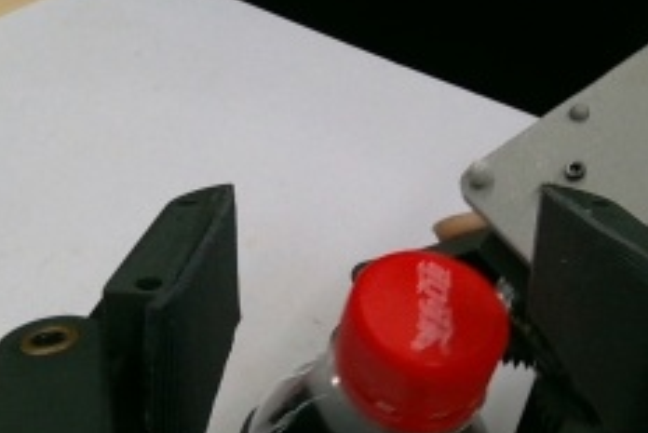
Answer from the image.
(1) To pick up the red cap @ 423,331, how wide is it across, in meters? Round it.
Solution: 0.03 meters
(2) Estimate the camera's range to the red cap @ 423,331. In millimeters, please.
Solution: 112 millimeters
